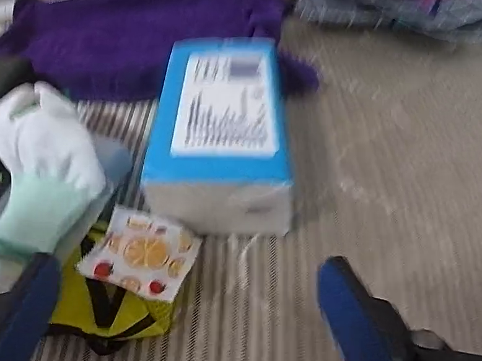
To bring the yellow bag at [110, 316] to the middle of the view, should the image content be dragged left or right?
right
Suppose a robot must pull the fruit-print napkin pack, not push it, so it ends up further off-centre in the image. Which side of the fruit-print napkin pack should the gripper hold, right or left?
left
